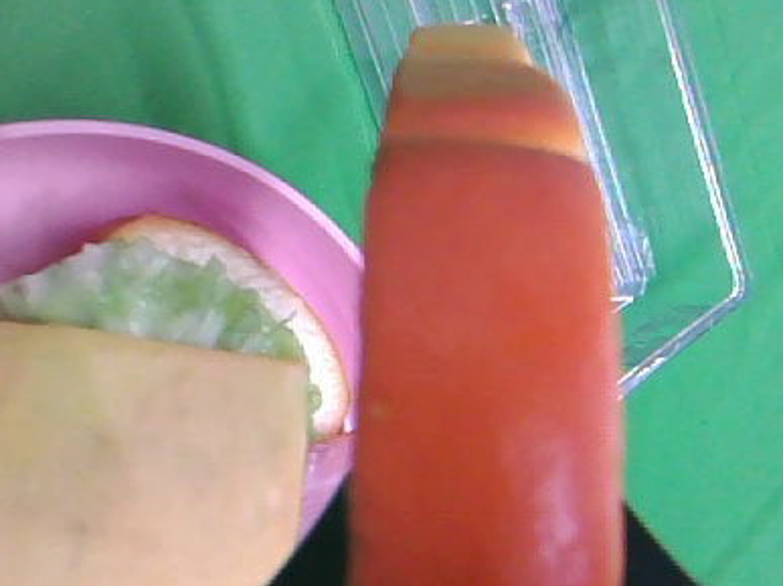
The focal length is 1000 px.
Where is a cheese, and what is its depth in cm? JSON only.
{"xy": [134, 467], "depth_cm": 24.8}
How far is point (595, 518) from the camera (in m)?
0.073
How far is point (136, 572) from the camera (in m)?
0.245
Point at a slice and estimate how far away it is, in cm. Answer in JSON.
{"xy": [484, 564], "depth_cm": 7.0}
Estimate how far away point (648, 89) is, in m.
0.464
